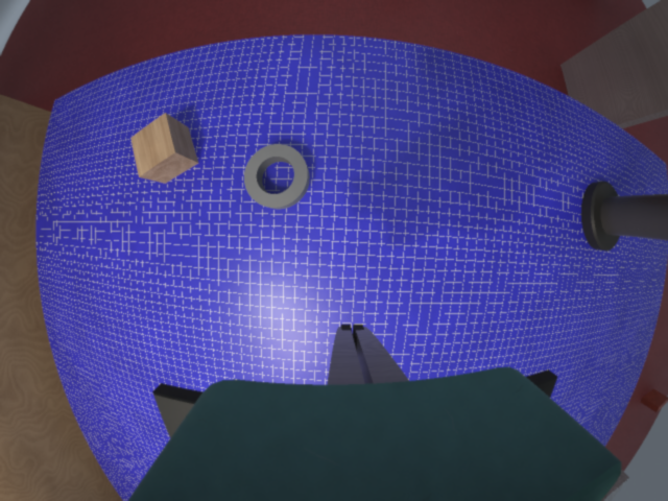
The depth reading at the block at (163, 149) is 18.3 cm.
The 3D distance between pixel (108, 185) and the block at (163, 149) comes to 12.8 cm.
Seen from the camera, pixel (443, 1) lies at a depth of 77.0 cm.
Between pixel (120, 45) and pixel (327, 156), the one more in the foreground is pixel (327, 156).
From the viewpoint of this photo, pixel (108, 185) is 22.7 cm away.
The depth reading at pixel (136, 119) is 22.1 cm.
